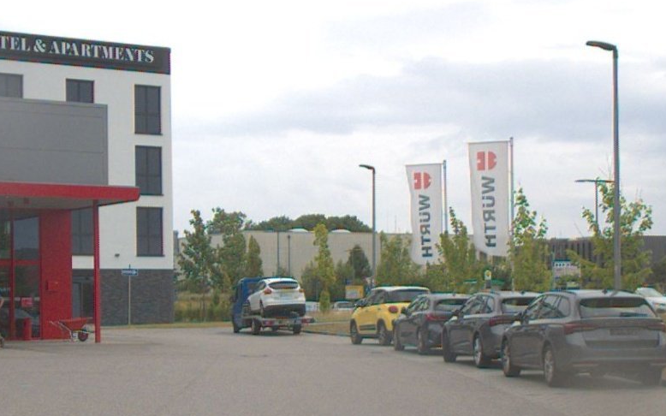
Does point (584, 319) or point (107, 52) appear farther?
point (107, 52)

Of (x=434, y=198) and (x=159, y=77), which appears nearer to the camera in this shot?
(x=434, y=198)

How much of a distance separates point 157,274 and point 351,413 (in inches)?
2329

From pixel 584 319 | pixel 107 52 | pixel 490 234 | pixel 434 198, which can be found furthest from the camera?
pixel 107 52

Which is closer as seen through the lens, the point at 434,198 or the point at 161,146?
the point at 434,198

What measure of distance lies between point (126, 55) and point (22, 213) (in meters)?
32.9

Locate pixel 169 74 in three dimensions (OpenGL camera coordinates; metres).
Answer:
(-9.04, 7.05, -76.41)

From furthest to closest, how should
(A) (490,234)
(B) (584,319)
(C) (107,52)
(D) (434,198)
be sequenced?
(C) (107,52) → (D) (434,198) → (A) (490,234) → (B) (584,319)

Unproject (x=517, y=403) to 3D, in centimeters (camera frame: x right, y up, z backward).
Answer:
(246, -250, -1861)

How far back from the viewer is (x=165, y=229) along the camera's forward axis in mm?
75850

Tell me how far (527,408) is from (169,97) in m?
60.5

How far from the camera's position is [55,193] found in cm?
3914

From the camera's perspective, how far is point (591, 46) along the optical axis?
27107mm

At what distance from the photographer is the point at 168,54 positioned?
3024 inches

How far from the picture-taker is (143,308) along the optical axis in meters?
74.7

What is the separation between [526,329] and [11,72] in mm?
52201

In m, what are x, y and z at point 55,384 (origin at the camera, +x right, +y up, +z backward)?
(-4.68, -2.83, -22.94)

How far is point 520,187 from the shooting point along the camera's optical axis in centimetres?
4694

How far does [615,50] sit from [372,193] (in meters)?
24.6

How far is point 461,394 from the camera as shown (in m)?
20.3

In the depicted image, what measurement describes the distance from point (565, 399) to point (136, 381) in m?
8.08

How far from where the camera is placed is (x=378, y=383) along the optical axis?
22.7 meters

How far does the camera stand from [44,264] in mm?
43732
